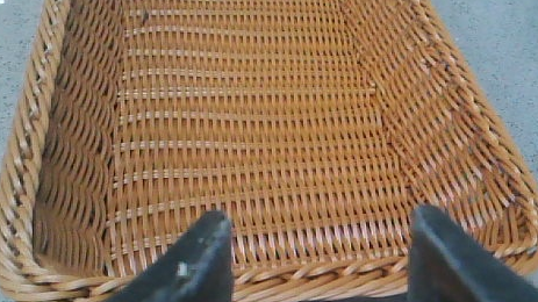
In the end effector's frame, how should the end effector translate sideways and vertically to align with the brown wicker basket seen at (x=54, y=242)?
Left: 10.6 cm, down: 6.0 cm
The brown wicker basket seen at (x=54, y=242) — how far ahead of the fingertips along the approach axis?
10.5 cm
